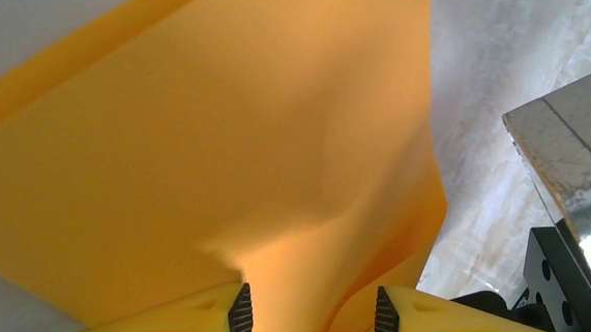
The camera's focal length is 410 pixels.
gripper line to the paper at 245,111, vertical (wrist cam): up: 0.046 m
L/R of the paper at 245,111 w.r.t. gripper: left
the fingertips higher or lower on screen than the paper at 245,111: lower
